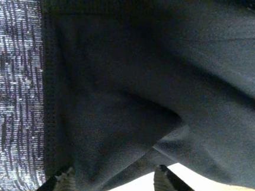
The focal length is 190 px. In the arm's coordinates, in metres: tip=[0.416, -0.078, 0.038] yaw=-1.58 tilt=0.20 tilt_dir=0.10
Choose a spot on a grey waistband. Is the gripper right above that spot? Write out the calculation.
Grey waistband: pixel (1, 101)
Going straight down, the gripper lands at: (113, 162)
Gap right in the picture ≈ -0.056 m
Gap up in the picture ≈ 0.035 m
Picture right, in the arm's axes = (cos(yaw), sin(yaw)) = (cos(-1.58), sin(-1.58)) = (-0.009, -1.000)
Picture up, in the arm's axes = (-sin(yaw), cos(yaw)) = (1.000, -0.009)
Move = gap right × picture right + gap up × picture up = -0.056 × (-0.009, -1.000) + 0.035 × (1.000, -0.009) = (0.036, 0.056) m
Target = tip + move = (0.416, -0.078) + (0.036, 0.056) = (0.452, -0.022) m
Distance to move = √(0.036² + 0.056²) = 0.067 m
Lined up (within 0.02 m)? 0.067 ≥ 0.02, so no
